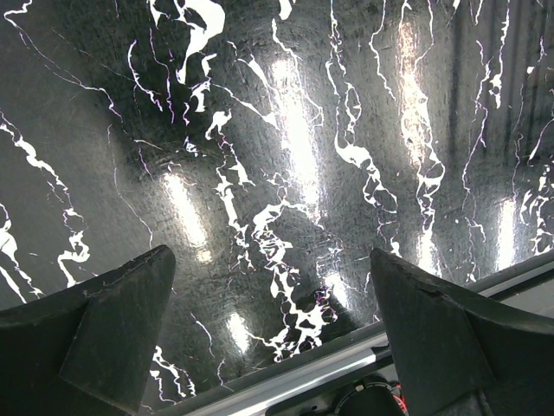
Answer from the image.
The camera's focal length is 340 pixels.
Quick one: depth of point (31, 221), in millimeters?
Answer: roughly 214 mm
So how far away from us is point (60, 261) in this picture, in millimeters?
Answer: roughly 229 mm
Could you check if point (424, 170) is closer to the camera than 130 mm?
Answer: nope
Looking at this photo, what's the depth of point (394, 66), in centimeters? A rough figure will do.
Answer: roughly 24 cm
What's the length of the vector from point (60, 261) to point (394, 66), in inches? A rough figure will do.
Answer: roughly 11 in
